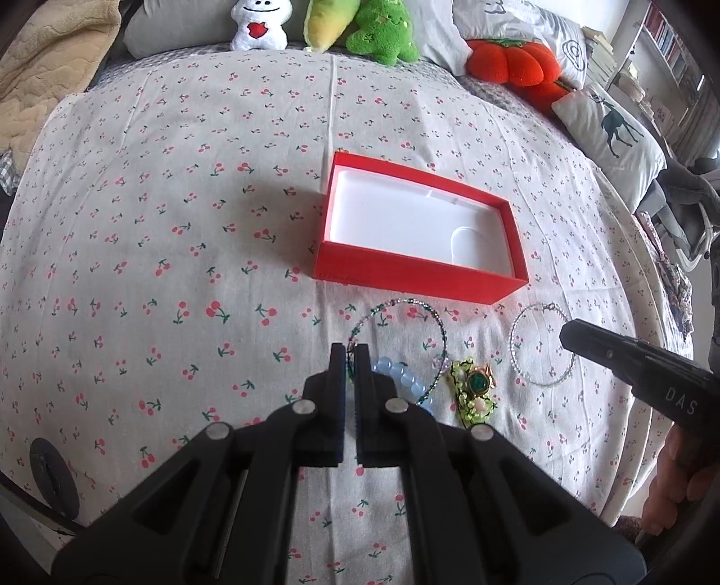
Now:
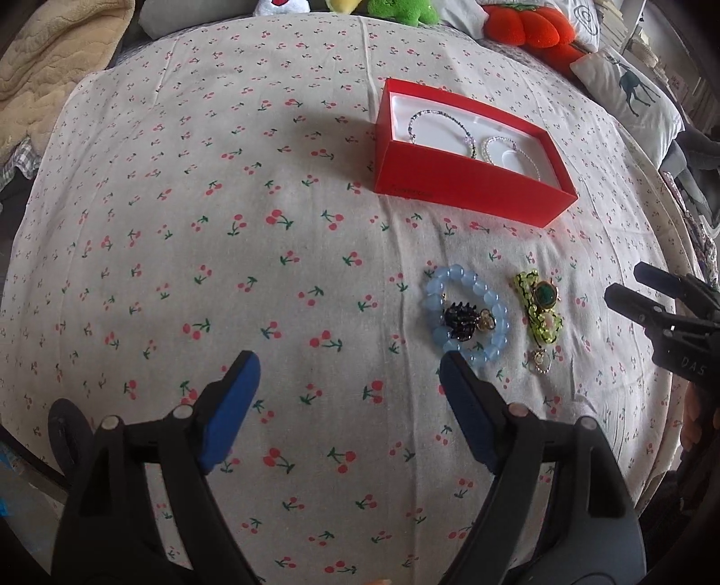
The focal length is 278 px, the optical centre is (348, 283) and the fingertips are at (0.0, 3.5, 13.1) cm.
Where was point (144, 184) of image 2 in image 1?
[103, 250]
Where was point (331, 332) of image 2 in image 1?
[261, 418]
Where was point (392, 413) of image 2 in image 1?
[312, 490]
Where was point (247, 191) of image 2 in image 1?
[191, 276]
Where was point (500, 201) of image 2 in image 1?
[443, 287]
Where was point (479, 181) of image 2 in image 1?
[418, 273]
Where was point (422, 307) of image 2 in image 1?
[346, 398]
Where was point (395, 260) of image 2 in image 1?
[323, 355]
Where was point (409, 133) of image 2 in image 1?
[350, 220]
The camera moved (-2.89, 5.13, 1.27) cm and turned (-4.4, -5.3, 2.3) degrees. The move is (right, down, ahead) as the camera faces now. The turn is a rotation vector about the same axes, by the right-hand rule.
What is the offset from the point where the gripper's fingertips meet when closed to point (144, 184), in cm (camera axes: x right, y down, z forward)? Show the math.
In image 1: (103, 250)
Lens distortion: too large to triangulate
Depth ≈ 18.5 cm
Right of the camera ≈ -18.1 cm
Down from the camera ≈ -8.7 cm
Offset = (right, down, depth) − fingertips = (-18.1, -8.7, 18.5) − (0.0, 3.5, 13.1) = (-18.1, -12.2, 5.4) cm
If I closed now, would that point be between the fingertips? no
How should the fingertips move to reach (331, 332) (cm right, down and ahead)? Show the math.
In image 1: (261, 418)
Lens distortion: too large to triangulate
Depth ≈ 15.9 cm
Right of the camera = (x − centre x) × depth / focal length = (331 − 348) × 15.9 / 278 = -1.0 cm
Down from the camera = (y − centre y) × depth / focal length = (332 − 283) × 15.9 / 278 = 2.8 cm
Offset = (right, down, depth) − fingertips = (-1.0, 2.8, 15.9) − (0.0, 3.5, 13.1) = (-1.0, -0.7, 2.8) cm
If I closed now, would that point be between the fingertips? no
